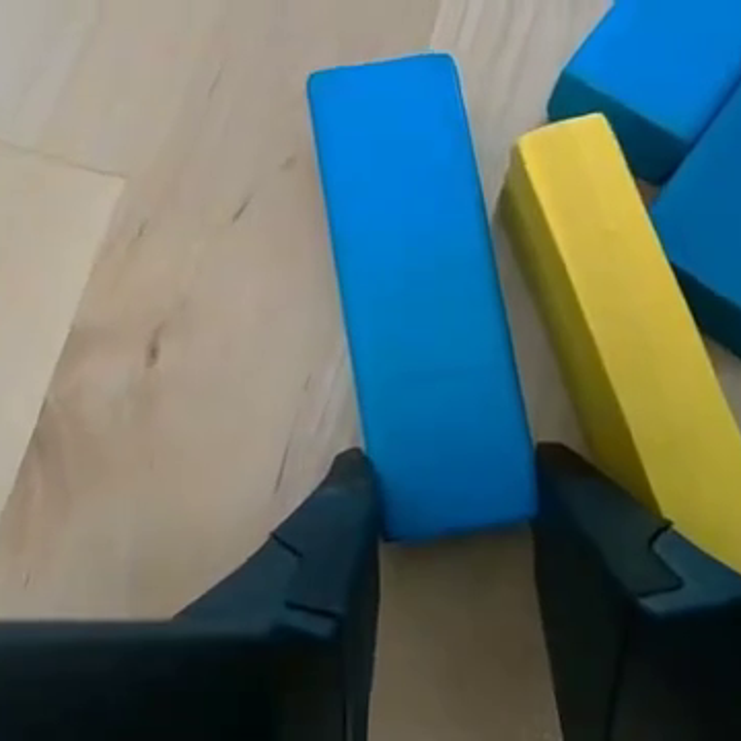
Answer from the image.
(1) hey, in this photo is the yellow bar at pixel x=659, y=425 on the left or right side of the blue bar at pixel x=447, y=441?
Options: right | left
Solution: right
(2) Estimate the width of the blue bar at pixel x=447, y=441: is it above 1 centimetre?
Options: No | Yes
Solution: Yes
